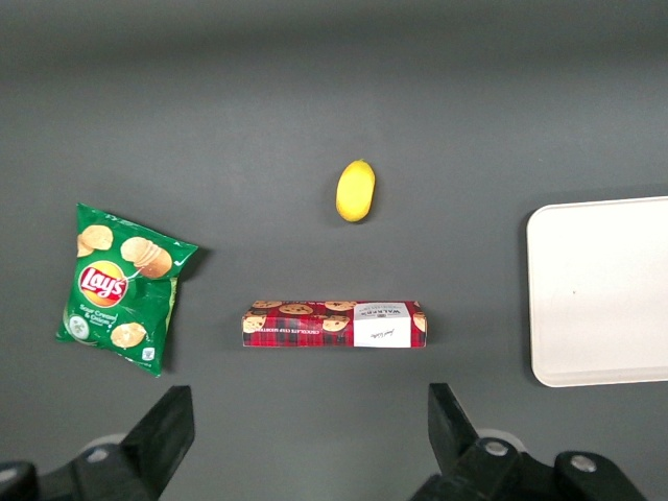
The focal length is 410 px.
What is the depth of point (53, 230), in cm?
59.7
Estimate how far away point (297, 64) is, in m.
0.567
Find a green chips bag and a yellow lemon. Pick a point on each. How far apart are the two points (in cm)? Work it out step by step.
Green chips bag: at (124, 287), depth ≈ 54.3 cm
Yellow lemon: at (355, 191), depth ≈ 53.4 cm
Difference in the image plane ≈ 33.5 cm
Depth difference = 54.3 − 53.4 = 0.9 cm
Total distance = √(difference in the image plane² + depth difference²) = √(33.5² + 0.9²) = 33.5 cm
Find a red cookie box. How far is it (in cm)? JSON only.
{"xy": [334, 325], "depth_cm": 50.8}
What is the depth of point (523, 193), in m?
0.573
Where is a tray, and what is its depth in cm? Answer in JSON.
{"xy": [601, 292], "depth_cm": 57.9}
